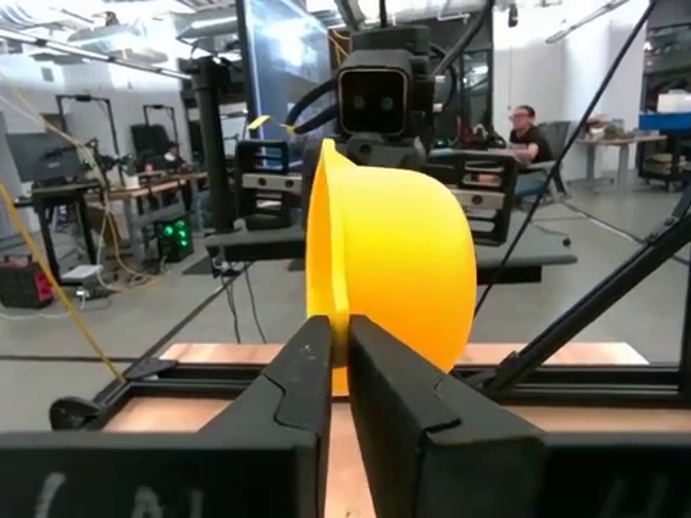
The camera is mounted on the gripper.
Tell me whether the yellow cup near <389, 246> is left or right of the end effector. right
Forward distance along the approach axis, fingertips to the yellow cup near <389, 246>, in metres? 0.034
